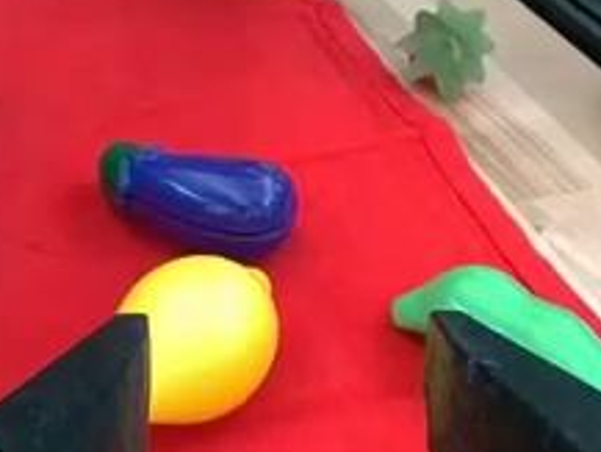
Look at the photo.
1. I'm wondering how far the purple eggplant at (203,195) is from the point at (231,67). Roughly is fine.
About 12 centimetres
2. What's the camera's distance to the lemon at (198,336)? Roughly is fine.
About 23 centimetres
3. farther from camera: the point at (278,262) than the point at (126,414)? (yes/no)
Yes
